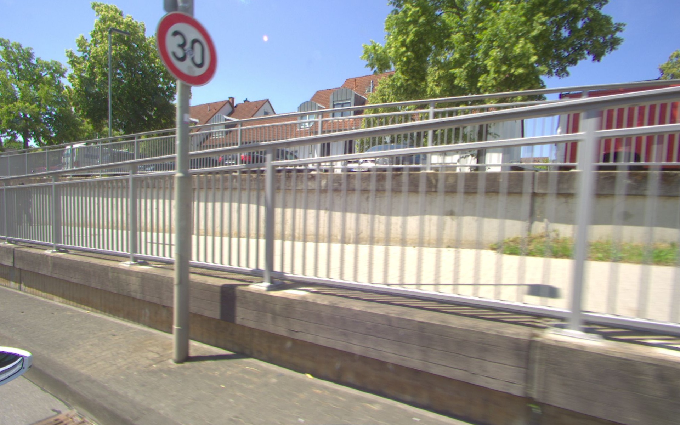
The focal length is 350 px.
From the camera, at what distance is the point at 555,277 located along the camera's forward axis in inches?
158

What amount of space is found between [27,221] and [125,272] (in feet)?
13.2

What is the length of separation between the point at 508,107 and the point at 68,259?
608 cm

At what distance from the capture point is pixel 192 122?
3271 millimetres

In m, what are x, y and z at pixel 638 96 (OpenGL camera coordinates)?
(1.55, 0.61, -1.80)

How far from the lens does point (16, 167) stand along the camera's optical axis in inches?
677

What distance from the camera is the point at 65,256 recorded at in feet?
17.4

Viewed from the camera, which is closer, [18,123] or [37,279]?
[37,279]

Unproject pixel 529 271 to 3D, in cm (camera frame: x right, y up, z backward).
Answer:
(234, -62, -431)

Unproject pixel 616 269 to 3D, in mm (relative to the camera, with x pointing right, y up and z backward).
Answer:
(1468, -259, -1848)

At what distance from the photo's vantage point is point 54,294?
5.78 meters

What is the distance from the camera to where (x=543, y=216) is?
5.69 m

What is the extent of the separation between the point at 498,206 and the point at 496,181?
42 cm

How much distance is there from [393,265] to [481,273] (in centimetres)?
113

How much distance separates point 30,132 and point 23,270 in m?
24.5

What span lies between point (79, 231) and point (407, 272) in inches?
199

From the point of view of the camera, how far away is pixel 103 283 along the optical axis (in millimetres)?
4626

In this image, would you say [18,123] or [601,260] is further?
[18,123]

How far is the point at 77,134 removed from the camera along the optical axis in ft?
81.3

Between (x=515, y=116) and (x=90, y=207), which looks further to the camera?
(x=90, y=207)

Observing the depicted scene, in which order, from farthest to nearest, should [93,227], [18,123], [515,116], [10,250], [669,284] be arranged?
[18,123] > [10,250] > [93,227] > [669,284] > [515,116]

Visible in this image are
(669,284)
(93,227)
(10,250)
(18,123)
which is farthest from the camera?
(18,123)

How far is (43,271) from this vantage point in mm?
5729
